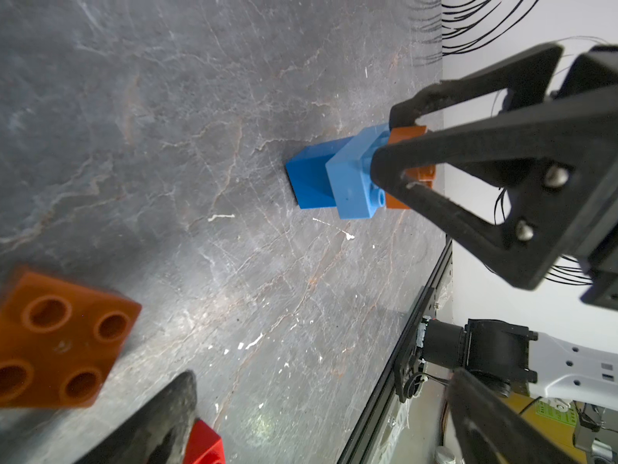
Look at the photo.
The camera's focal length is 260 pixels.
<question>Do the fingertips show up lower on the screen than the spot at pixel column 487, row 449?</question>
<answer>No.</answer>
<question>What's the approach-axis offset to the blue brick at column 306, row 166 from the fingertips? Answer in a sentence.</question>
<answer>The fingertips would draw level with the blue brick at column 306, row 166 after a forward move of 10.1 cm.</answer>
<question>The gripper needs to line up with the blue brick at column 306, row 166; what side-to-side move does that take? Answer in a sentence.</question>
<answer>The sideways correction needed to align the end effector with the blue brick at column 306, row 166 is 0.9 cm to the left.</answer>
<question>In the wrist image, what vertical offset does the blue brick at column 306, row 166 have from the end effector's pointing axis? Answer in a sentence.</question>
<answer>In the tool frame, the up-or-down offset from the tool line to the blue brick at column 306, row 166 is 5.0 cm up.</answer>
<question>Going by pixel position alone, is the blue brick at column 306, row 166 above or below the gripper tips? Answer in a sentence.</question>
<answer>The blue brick at column 306, row 166 appears above the gripper tips in the 2D image.</answer>
